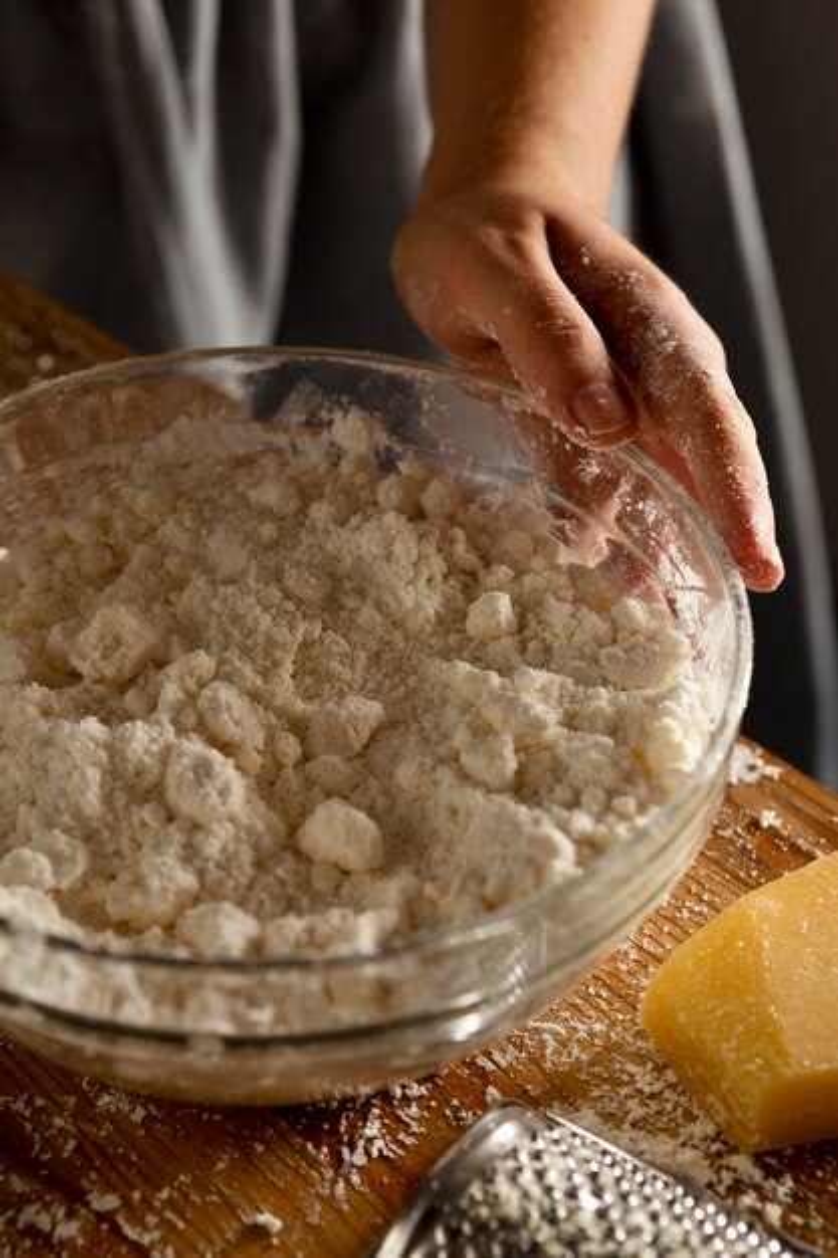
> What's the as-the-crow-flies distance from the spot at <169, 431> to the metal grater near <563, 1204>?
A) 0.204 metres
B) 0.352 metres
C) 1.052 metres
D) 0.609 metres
B
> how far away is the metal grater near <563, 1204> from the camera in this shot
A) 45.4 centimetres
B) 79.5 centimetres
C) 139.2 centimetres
B
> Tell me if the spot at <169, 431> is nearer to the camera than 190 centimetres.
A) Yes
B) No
A
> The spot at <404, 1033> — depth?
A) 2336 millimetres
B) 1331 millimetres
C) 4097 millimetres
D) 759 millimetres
D
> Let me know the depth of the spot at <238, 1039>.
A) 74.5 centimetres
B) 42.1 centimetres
A
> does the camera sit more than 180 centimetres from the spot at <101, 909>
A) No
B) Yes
A
